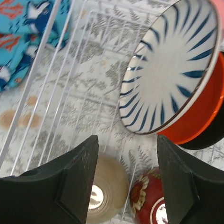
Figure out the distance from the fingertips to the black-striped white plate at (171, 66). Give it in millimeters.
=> 146 mm
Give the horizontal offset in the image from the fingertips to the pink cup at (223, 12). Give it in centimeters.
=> Right: 13.0 cm
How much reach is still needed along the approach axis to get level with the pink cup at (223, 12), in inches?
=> 7.4 in
